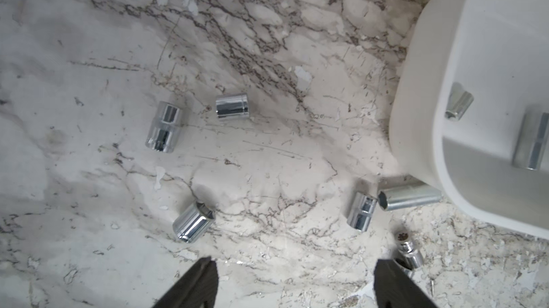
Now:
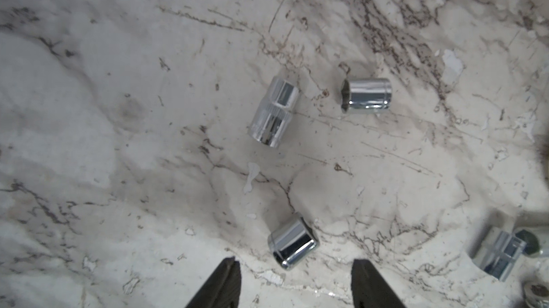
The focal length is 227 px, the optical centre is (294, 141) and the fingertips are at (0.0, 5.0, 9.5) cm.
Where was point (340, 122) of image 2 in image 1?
[223, 128]
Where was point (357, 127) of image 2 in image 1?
[238, 130]
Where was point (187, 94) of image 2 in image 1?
[100, 121]
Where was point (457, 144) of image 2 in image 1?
[319, 133]
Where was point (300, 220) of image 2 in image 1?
[197, 206]
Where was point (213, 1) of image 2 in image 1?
[111, 52]
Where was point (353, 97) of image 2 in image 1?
[219, 110]
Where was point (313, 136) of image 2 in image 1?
[204, 141]
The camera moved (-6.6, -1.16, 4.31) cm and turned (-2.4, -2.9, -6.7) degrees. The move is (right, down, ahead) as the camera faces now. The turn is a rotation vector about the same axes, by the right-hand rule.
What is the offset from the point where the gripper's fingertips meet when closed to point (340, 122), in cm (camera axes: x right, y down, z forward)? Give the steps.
Same point in image 1: (223, 128)
Lens distortion: small
Without the rotation = (223, 128) rotated by (2.4, 2.9, 6.7) degrees = (238, 111)
Disparity in x = 238 - 340 = -102 px
Pixels from centre = 238 - 294 = -56 px
Depth = (focal length × move right - pixels from centre × move ahead) / disparity = (227 × (-6.6) - (-56) × 4.31) / (-102) = (-1498.2 - (-241.36)) / (-102) = -1256.84 / (-102) = 12.3 cm
Right of the camera = (x - centre x) × depth / focal length = (340 - 294) × 12.3 / 227 = 2.5 cm
Down from the camera = (y - centre y) × depth / focal length = (122 - 141) × 12.3 / 227 = -1.0 cm
From the fingertips = (right, down, depth) - fingertips = (2.5, -1.0, 12.3) - (0.0, 5.0, 9.5) = (2.5, -6.0, 2.8) cm
Between the fingers? no
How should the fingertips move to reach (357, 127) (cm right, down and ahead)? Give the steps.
Same point in image 1: (238, 130)
Lens distortion: small
Without the rotation = (238, 130) rotated by (2.4, 2.9, 6.7) degrees = (252, 115)
Disparity in x = 252 - 357 = -105 px
Pixels from centre = 252 - 294 = -42 px
Depth = (focal length × move right - pixels from centre × move ahead) / disparity = (227 × (-6.6) - (-42) × 4.31) / (-105) = (-1498.2 - (-181.02)) / (-105) = -1317.18 / (-105) = 12.5 cm
Right of the camera = (x - centre x) × depth / focal length = (357 - 294) × 12.5 / 227 = 3.5 cm
Down from the camera = (y - centre y) × depth / focal length = (127 - 141) × 12.5 / 227 = -0.8 cm
From the fingertips = (right, down, depth) - fingertips = (3.5, -0.8, 12.5) - (0.0, 5.0, 9.5) = (3.5, -5.8, 3.0) cm
Between the fingers? no
